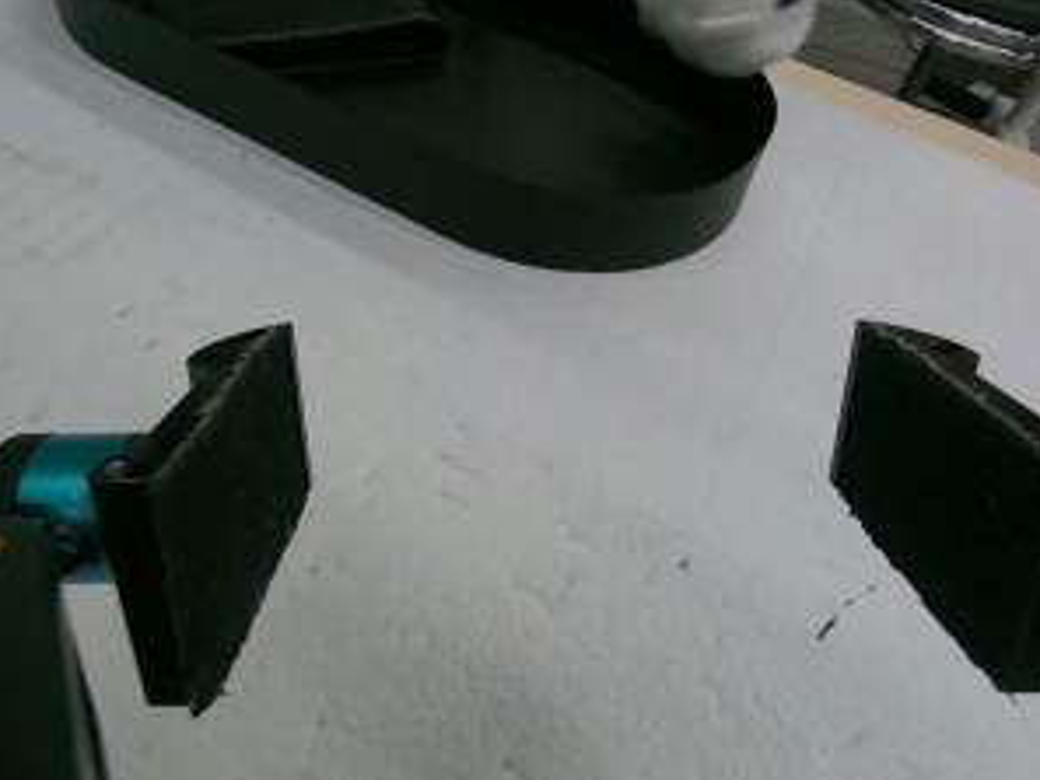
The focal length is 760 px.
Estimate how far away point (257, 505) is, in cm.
9.5
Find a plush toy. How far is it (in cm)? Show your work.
Position in the image: (730, 33)
Opposite edges: (656, 34), (803, 34)
Size in pixels = 803 - 656 = 147 px
Actual size ≈ 5.3 cm
Distance = focal length * actual size / size in pixels = 760 * 5.3 / 147 = 27.4 cm
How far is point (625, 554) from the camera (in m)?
0.183
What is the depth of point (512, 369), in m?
0.215
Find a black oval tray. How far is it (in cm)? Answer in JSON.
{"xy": [555, 145], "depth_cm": 28.7}
